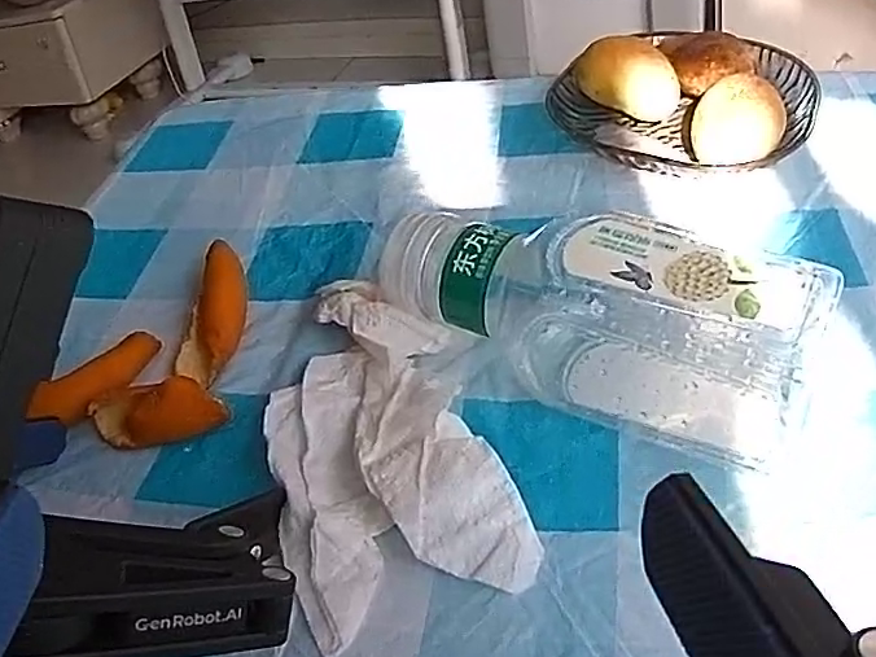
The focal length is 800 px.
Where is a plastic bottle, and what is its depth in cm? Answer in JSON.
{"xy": [618, 314], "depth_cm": 22.3}
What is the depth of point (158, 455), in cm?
28.4
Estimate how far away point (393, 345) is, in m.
0.286
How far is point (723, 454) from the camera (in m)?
0.232
